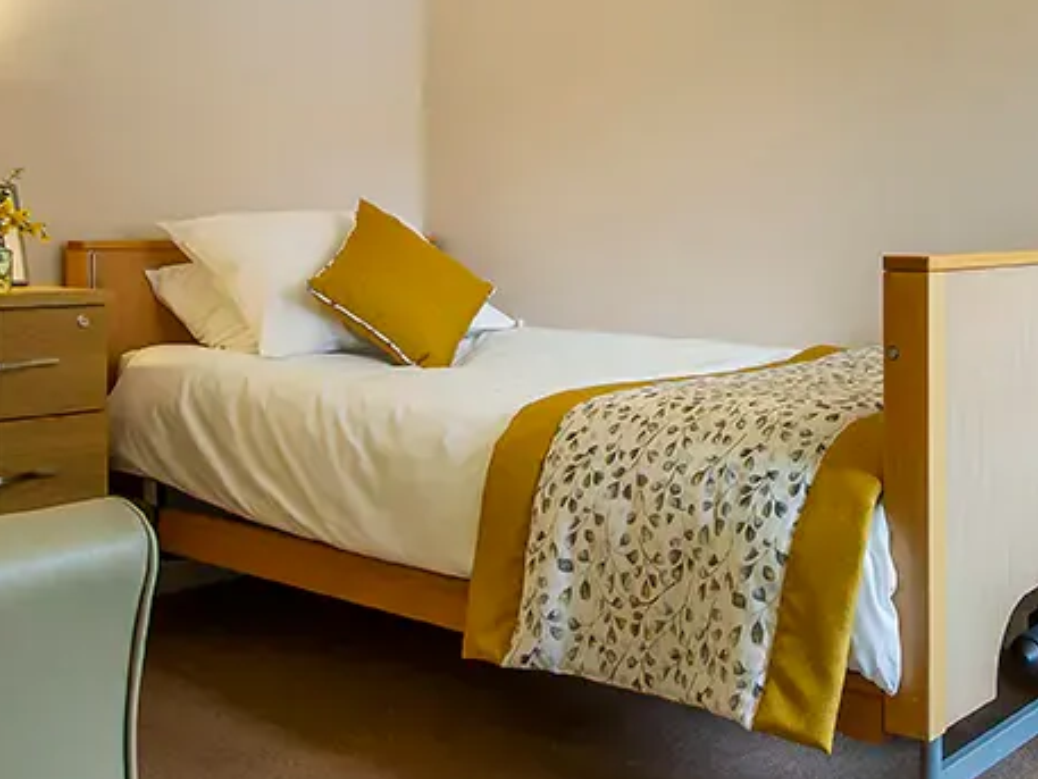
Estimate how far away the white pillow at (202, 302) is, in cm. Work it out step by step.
Edges: (167, 264), (247, 353)
Actual size: about 29.5 cm
Size in the image = sqrt((247 - 167)^2 + (353 - 264)^2) = 120 px
Focal length: about 1380 px
Distance from the camera = focal length * actual size / size in the image = 1380 * 29.5 / 120 = 339.2 cm
